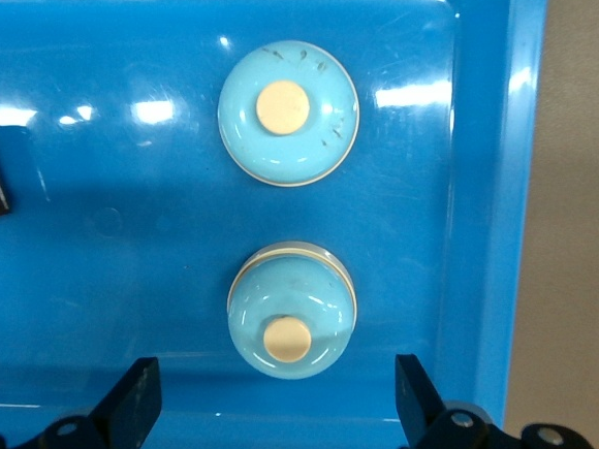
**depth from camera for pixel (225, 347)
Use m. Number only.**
0.216

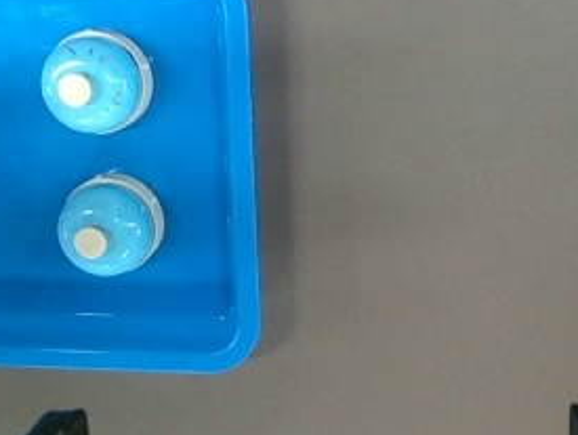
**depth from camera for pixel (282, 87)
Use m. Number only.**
0.503

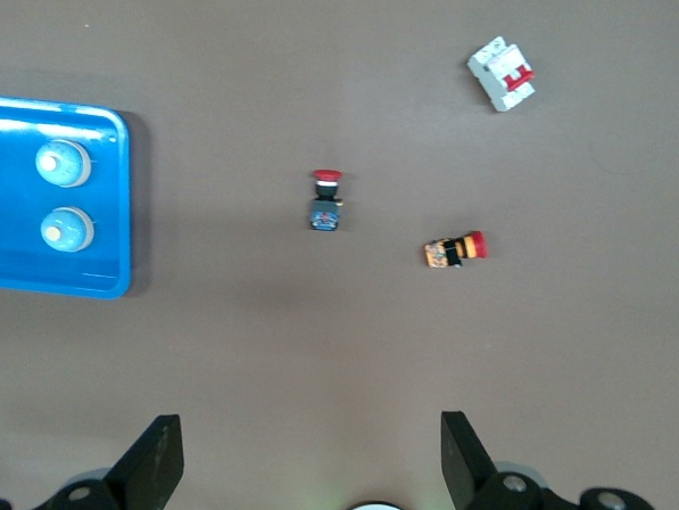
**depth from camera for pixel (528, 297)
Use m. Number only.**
0.618

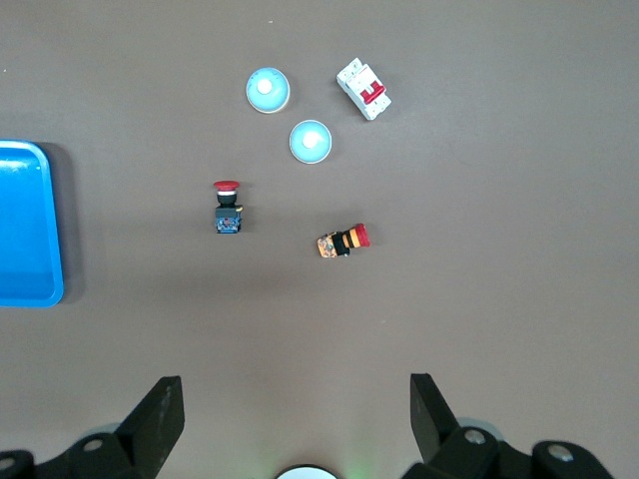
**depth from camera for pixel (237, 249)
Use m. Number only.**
0.626

